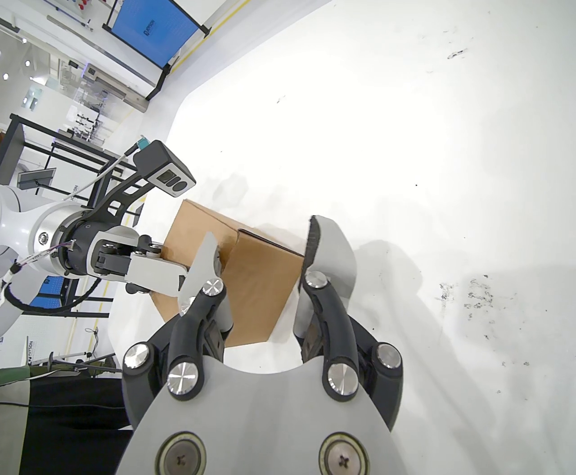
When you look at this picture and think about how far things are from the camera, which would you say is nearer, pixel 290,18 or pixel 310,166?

Pixel 310,166

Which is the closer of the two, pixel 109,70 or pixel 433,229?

Pixel 433,229

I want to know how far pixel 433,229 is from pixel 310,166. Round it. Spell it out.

Twelve centimetres

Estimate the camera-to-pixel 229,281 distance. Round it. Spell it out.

Thirteen centimetres

